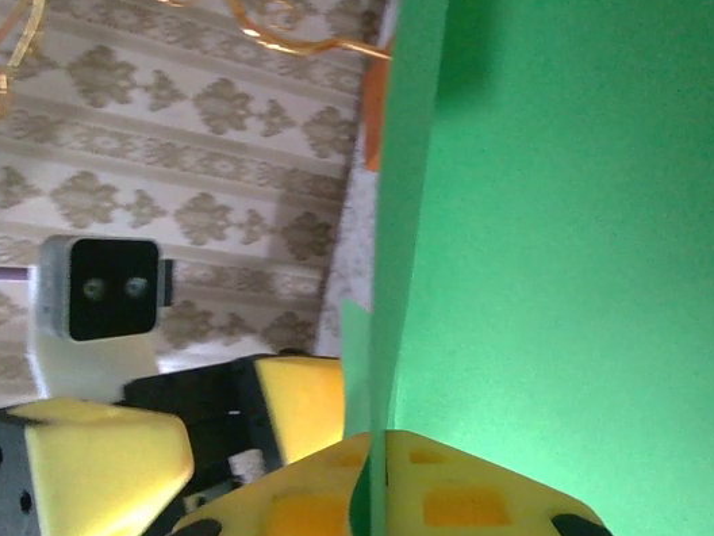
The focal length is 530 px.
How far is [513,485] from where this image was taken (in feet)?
0.23

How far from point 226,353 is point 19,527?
0.60 metres

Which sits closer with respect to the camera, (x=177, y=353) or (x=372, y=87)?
(x=372, y=87)

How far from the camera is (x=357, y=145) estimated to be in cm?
66.6

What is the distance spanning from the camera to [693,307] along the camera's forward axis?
160mm

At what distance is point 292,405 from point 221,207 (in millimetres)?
490

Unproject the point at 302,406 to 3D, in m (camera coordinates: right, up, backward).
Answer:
(-0.023, -0.059, -0.227)

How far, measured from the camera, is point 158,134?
634 millimetres

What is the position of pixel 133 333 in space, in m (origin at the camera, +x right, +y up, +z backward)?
(-0.095, -0.028, -0.227)

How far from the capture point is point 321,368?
0.775ft

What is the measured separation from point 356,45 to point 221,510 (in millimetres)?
470

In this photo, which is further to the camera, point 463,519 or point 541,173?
point 541,173

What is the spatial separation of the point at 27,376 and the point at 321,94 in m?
0.50

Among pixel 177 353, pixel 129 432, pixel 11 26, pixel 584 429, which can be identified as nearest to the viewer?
pixel 129 432

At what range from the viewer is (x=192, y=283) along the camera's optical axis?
684 millimetres

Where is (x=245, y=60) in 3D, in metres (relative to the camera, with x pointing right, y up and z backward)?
(-0.137, 0.255, -0.645)

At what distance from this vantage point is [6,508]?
135 millimetres

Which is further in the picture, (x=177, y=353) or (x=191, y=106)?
(x=177, y=353)

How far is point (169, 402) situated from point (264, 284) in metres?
0.49

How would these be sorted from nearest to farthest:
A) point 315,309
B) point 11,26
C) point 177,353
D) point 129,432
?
1. point 129,432
2. point 11,26
3. point 177,353
4. point 315,309

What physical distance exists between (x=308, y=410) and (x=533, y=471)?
10.1 cm

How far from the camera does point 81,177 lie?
61.8cm

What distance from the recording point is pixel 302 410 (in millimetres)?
226
